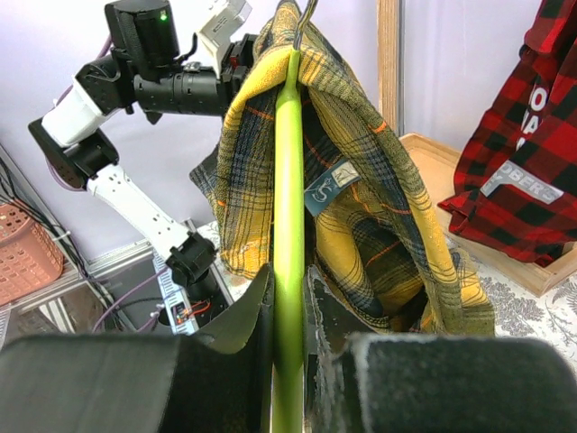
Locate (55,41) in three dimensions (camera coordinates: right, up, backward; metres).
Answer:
(-0.455, 0.344, -0.671)

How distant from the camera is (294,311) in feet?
0.408

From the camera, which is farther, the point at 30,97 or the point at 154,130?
the point at 154,130

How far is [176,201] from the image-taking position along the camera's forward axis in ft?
3.135

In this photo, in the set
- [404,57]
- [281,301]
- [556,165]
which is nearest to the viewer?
[281,301]

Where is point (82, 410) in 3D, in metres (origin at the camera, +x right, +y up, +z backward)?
(-0.018, -0.016, -0.030)

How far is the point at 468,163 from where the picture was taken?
0.838m

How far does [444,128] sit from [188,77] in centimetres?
83.8

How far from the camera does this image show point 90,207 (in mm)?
857

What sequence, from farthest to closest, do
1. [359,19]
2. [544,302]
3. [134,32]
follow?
1. [359,19]
2. [544,302]
3. [134,32]

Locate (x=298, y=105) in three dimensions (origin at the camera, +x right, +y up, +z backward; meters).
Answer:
(0.003, 0.050, -0.152)

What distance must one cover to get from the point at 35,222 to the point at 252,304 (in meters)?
0.910

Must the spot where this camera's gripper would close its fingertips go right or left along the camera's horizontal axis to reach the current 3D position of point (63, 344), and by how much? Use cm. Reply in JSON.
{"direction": "left", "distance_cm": 2.1}

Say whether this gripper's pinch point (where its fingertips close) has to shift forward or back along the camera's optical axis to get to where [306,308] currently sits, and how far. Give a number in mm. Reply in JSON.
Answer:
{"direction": "back", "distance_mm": 52}

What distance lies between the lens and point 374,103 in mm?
1093

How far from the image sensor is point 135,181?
878 millimetres

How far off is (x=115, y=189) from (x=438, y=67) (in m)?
0.852

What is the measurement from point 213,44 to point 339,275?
0.898ft

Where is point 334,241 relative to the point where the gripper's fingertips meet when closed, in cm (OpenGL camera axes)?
(2.5, 0.7, -5.2)

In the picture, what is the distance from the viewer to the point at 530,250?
548 mm

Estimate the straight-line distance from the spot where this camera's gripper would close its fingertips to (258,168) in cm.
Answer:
4.9

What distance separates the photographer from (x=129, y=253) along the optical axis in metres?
0.924

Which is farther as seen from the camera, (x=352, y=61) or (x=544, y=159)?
(x=352, y=61)

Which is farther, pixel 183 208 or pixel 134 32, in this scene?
pixel 183 208

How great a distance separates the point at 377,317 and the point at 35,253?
2.943ft

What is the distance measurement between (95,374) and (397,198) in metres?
0.152

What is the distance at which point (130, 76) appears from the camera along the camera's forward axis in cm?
41.2
